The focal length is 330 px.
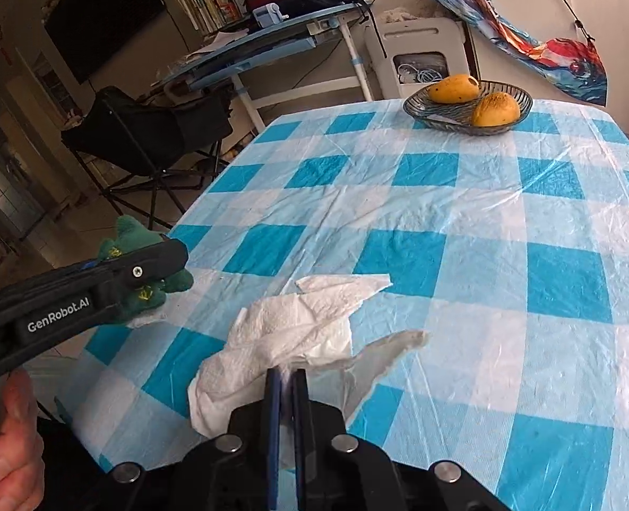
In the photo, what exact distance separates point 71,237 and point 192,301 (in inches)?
110.83

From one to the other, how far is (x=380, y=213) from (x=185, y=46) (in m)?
1.854

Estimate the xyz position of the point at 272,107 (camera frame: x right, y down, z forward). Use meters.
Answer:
(-0.201, -0.773, 1.570)

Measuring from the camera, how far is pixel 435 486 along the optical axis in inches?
2.26

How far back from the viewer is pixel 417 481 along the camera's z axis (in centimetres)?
6.4

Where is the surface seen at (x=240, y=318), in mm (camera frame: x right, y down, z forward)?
(-31, 26, 134)

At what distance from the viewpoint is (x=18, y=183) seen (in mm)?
2983

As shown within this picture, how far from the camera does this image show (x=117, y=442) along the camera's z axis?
0.519ft

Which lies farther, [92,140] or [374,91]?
[374,91]

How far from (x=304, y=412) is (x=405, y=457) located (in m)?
0.064

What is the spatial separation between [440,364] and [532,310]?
6.0cm

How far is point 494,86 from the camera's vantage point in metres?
0.324

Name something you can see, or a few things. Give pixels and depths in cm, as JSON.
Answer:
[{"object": "tablecloth", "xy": [499, 262], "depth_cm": 17.3}, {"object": "crumpled white paper towel", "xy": [291, 330], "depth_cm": 12.5}]

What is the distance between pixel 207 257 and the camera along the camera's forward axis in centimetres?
27.6

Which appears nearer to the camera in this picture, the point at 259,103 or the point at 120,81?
the point at 259,103

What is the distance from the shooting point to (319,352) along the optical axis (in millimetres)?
120

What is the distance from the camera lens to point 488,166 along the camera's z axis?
24.2 centimetres

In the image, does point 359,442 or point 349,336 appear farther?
point 349,336
